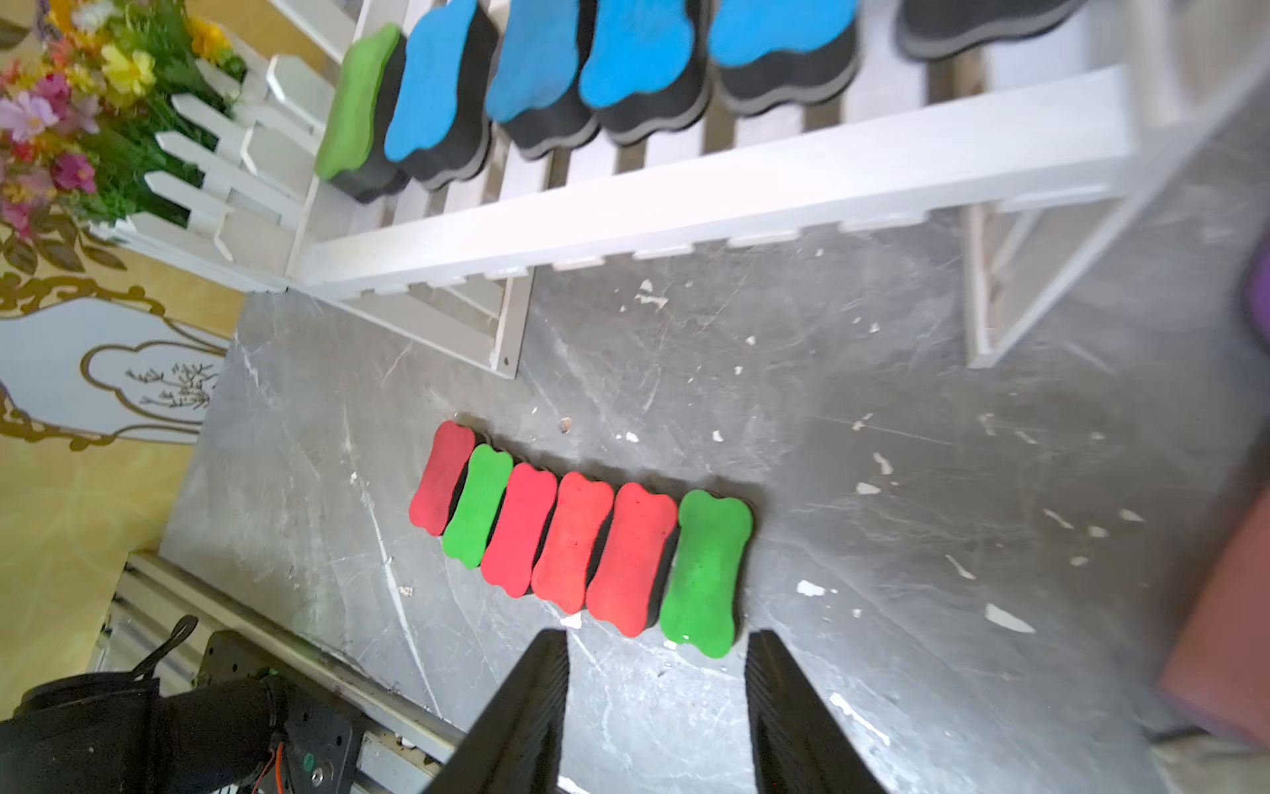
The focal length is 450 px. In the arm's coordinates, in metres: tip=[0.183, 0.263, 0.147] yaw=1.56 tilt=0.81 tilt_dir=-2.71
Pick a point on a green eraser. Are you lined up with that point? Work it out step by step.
Green eraser: pixel (706, 569)
Where the gripper would land if it went straight down: (770, 577)
Offset right in the image ≈ -0.027 m
Offset up in the image ≈ 0.004 m
Image right, in the arm's axes = (cos(yaw), sin(yaw)) = (cos(1.56), sin(1.56)) = (0.011, 1.000)
Image up, in the arm's axes = (-sin(yaw), cos(yaw)) = (-1.000, 0.011)
Move = offset right · image right + offset up · image up = -0.027 · (0.011, 1.000) + 0.004 · (-1.000, 0.011) = (-0.004, -0.027) m
New position = tip + move = (0.183, 0.263) + (-0.004, -0.027) = (0.179, 0.236) m
Distance to move = √((-0.004)² + (-0.027)²) = 0.027 m
Lined up (within 0.02 m)? 0.027 ≥ 0.02, so no
